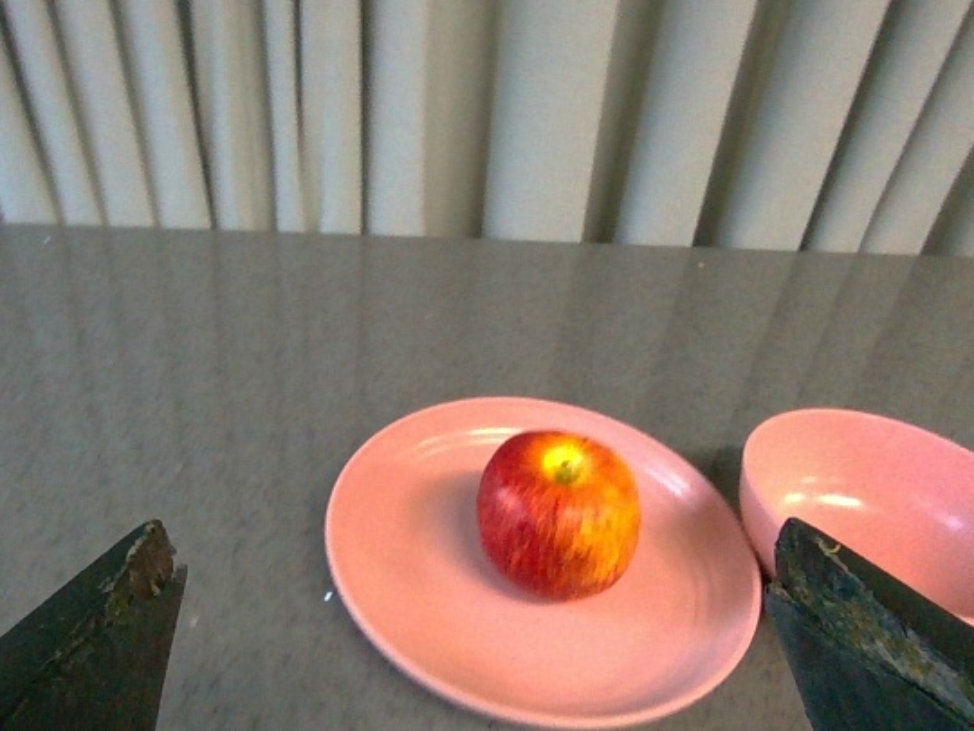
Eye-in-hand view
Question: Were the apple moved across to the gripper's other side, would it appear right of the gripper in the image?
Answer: No.

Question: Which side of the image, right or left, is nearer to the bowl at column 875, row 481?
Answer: Right.

